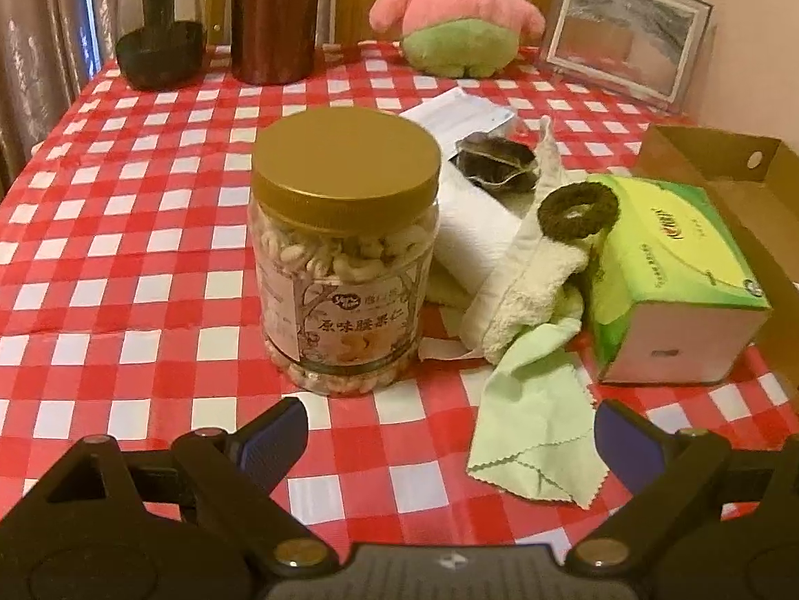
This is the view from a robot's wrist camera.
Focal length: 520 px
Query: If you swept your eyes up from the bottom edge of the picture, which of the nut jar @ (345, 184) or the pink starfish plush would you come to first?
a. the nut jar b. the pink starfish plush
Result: a.
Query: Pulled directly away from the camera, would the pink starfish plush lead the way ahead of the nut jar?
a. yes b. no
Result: a.
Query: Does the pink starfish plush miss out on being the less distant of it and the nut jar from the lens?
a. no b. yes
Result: b.
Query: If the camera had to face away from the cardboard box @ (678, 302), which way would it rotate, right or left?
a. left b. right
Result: a.
